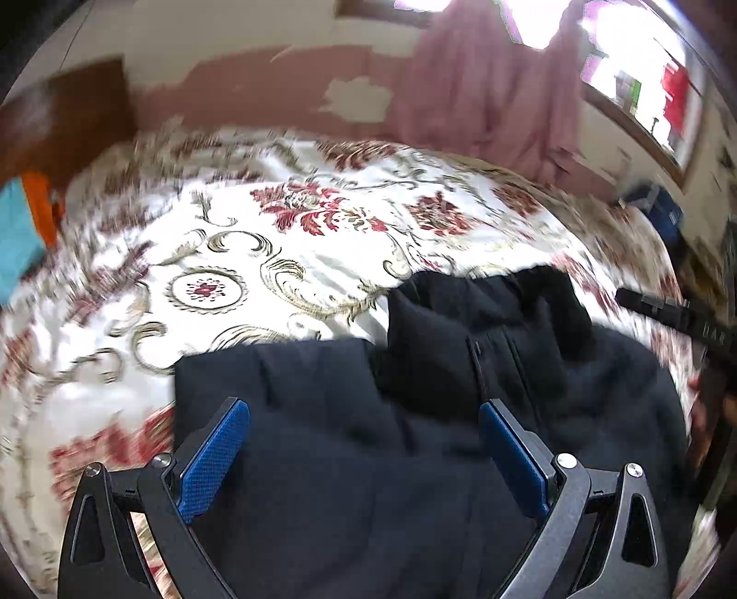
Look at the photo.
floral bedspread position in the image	(300, 258)
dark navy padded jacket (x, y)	(415, 415)
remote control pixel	No remote control visible
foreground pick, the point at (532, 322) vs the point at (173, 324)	point at (173, 324)
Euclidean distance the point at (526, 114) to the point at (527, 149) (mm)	132
